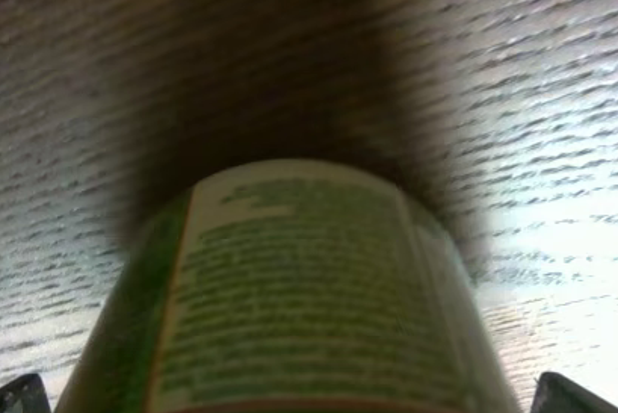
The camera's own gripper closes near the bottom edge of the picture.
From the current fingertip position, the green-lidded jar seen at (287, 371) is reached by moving 0.000 m left, 0.037 m up and 0.034 m back.
